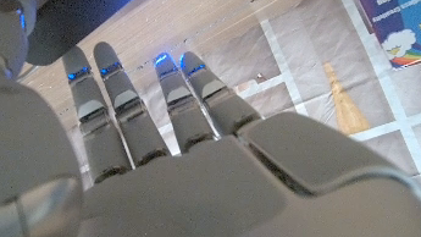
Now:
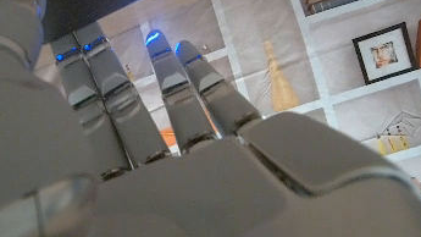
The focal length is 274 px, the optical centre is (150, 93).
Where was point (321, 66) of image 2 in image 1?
[393, 85]
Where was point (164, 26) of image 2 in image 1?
[216, 59]
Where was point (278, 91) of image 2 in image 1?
[344, 114]
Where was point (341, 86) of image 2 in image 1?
[420, 105]
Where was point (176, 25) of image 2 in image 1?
[228, 57]
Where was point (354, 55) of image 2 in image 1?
out of view
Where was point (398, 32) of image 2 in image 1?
out of view
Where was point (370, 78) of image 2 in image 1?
out of view
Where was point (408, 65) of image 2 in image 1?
out of view
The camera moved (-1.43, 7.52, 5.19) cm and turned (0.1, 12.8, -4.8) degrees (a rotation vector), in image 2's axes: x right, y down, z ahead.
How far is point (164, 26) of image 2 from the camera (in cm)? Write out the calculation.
Same point in image 1: (216, 59)
Lens distortion: small, but non-square pixels can throw off triangulation
Depth ≈ 63.8 cm
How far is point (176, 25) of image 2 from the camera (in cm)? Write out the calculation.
Same point in image 1: (228, 57)
Lens distortion: small, but non-square pixels can throw off triangulation
Depth ≈ 63.5 cm
